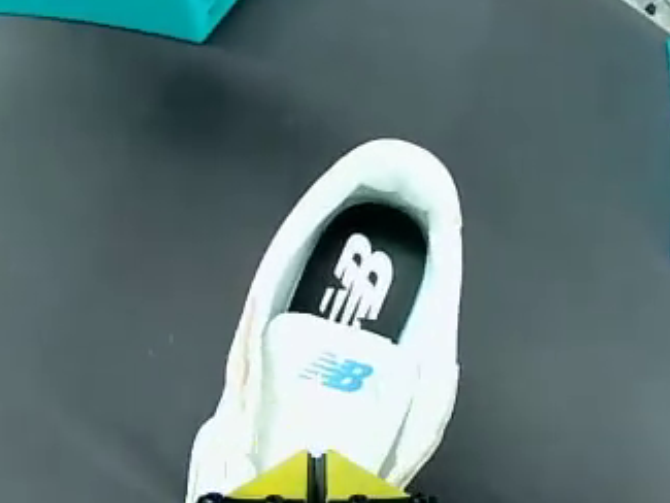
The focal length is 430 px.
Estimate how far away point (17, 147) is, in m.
0.273
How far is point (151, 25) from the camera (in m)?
0.280
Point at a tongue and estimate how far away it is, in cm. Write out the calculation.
Location: (339, 382)
Opposite edges: (265, 389), (409, 399)
Size in the image = sqrt((409 - 265)^2 + (399 - 389)^2) = 144 px
Actual size ≈ 5.2 cm
Depth = focal length * actual size / size in the image = 430 * 5.2 / 144 = 15.5 cm
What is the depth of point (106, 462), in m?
0.239
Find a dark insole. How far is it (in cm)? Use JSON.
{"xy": [361, 275], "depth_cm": 26.1}
